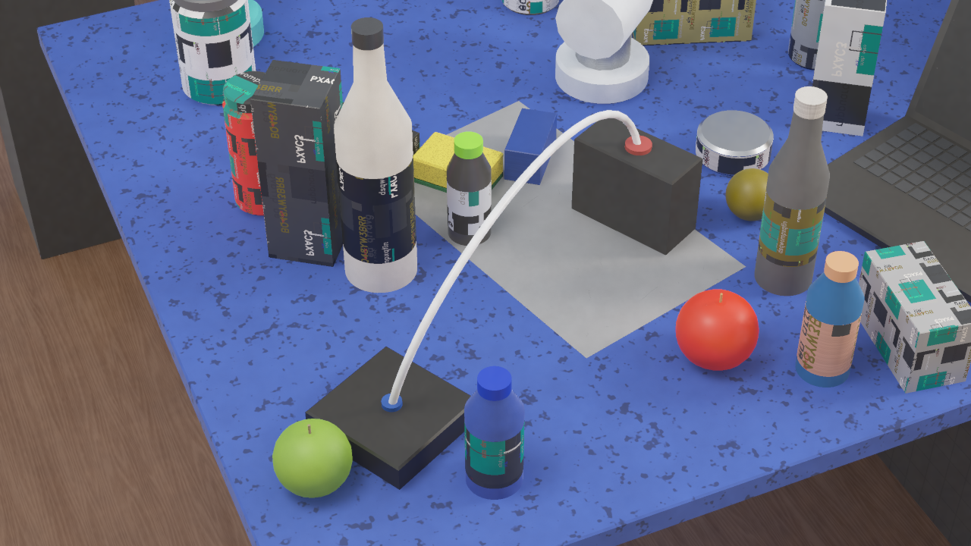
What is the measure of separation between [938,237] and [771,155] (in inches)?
8.76

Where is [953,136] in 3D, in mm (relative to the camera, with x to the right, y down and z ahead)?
(531, -155, 1896)

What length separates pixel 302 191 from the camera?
1694 mm

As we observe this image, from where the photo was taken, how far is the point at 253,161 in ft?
5.78

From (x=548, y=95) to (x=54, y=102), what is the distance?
1.21 meters

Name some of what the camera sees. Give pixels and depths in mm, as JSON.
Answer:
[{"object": "ball", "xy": [747, 193], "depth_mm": 1772}, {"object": "bottle", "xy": [375, 171], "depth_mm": 1620}]

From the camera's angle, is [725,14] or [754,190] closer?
[754,190]

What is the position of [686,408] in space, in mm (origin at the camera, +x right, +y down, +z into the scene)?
(193, 130, 1601)

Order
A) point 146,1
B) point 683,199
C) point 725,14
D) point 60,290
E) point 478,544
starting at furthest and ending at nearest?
point 146,1 → point 60,290 → point 725,14 → point 683,199 → point 478,544

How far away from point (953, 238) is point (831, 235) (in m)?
0.13

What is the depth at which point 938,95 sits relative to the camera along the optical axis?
6.235ft

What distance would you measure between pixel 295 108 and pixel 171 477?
47.26 inches

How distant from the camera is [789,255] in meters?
1.68

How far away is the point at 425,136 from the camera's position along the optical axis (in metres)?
1.93

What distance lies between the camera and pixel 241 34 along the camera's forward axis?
192.3 centimetres

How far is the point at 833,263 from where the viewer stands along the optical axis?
5.073 ft

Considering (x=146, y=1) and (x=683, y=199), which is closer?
(x=683, y=199)

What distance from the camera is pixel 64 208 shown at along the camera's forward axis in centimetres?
301.6
